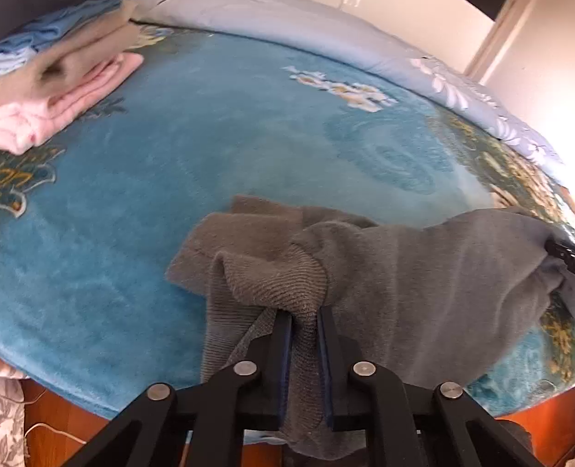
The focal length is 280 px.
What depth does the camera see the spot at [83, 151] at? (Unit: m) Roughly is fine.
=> 0.21
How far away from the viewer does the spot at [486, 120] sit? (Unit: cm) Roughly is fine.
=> 63
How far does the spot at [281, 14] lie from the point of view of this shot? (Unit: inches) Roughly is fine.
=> 23
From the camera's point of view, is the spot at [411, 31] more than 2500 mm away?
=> no
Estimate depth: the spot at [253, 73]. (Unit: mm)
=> 405
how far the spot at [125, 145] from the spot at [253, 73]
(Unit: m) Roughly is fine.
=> 0.27
